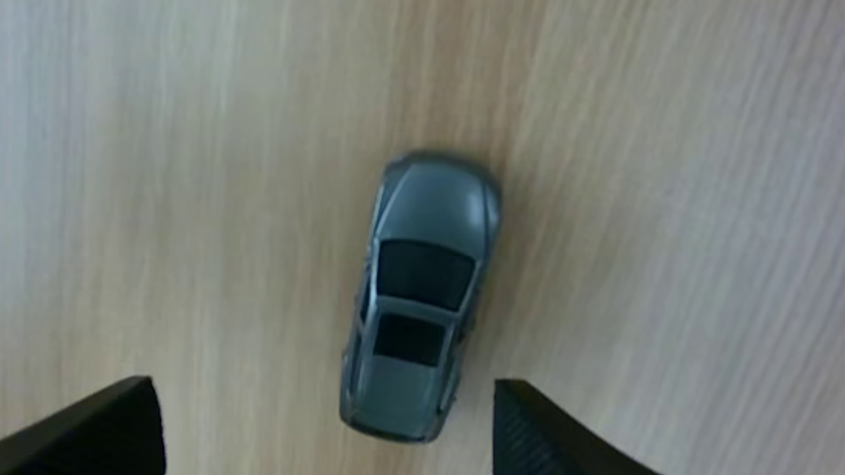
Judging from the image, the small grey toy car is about 0.064 metres long.
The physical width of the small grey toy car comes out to 0.024 metres.
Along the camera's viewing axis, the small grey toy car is 0.124 metres out.
